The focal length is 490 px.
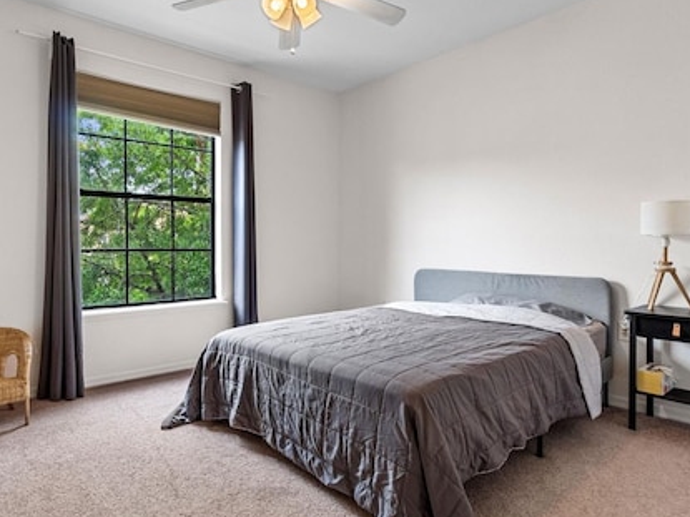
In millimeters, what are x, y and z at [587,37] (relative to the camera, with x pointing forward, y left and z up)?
(3654, -1760, 1627)

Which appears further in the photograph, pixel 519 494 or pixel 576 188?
pixel 576 188

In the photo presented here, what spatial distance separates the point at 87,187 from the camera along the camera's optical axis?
385 cm

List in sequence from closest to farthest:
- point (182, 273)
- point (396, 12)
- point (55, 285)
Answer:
point (396, 12) → point (55, 285) → point (182, 273)

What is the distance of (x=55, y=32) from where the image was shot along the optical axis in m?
3.39

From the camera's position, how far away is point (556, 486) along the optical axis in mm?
2518

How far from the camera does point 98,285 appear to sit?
400cm

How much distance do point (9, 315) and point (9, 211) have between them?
0.74m

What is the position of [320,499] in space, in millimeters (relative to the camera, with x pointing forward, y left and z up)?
(2337, 126, -1108)

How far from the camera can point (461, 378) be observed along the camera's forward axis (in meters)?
2.30

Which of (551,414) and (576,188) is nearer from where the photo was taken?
(551,414)

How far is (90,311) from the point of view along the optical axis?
12.6 feet

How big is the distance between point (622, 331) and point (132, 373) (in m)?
3.76

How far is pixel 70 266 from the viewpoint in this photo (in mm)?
3484

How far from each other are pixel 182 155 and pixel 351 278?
7.54ft

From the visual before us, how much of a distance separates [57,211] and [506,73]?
3725 mm

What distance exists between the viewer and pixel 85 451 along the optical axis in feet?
8.90

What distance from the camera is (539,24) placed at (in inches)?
153

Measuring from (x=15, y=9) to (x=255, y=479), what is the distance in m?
3.58

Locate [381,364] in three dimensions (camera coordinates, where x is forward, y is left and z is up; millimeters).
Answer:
(2401, -164, -502)

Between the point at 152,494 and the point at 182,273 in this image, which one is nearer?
the point at 152,494

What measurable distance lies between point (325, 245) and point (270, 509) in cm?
359

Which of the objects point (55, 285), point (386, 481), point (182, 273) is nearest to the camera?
point (386, 481)
